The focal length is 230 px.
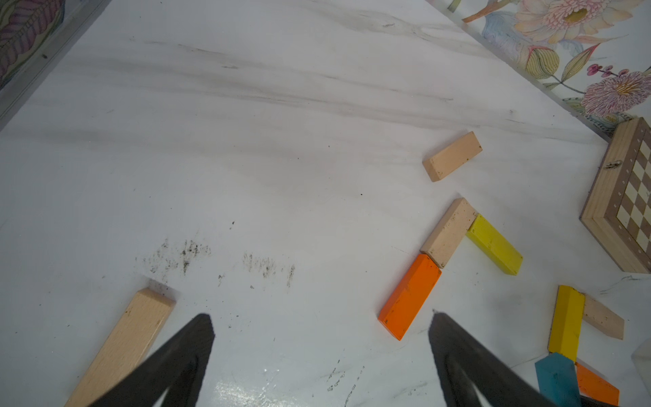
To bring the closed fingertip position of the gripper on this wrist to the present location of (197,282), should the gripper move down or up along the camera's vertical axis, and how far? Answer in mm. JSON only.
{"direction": "down", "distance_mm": 22}

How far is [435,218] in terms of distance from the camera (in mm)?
292

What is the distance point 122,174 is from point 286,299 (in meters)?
0.19

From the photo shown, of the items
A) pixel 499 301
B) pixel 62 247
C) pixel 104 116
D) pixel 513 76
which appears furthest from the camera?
pixel 513 76

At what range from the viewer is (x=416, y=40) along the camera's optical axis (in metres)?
0.33

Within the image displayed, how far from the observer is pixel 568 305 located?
0.31 m

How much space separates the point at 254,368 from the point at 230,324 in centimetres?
4.5

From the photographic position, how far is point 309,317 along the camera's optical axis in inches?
9.16

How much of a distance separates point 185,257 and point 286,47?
24.2 centimetres

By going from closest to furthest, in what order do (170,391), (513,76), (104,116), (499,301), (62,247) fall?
(170,391), (62,247), (104,116), (499,301), (513,76)

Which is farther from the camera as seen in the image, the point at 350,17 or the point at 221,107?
the point at 350,17

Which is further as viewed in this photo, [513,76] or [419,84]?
[513,76]

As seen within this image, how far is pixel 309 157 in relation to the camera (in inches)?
10.16

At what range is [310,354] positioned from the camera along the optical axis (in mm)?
227

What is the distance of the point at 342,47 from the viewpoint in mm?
292

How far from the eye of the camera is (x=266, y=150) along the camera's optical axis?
24.6 cm

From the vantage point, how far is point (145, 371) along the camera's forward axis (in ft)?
0.21

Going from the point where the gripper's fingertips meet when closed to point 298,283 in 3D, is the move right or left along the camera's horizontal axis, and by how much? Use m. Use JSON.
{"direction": "left", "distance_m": 0.025}

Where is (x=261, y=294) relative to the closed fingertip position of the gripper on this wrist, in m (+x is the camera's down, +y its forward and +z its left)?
(0.038, 0.128, 0.060)

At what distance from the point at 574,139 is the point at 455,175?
0.28m

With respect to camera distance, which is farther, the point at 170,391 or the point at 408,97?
the point at 408,97

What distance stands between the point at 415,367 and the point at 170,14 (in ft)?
1.46

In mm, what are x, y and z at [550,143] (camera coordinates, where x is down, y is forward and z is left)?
(-84, 376, -376)

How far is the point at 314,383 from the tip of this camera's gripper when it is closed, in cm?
17.6

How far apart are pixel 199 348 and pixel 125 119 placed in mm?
224

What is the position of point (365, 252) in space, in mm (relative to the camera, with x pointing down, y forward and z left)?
(58, 259, -49)

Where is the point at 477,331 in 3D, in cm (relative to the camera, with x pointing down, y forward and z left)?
(15.6, 28.4, -19.3)
